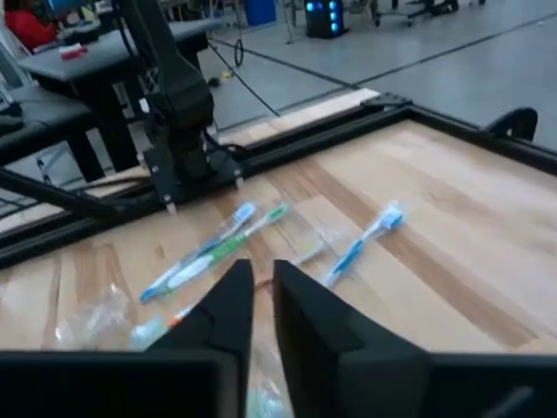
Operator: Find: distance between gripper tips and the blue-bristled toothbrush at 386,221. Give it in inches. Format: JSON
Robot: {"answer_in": 13.7}
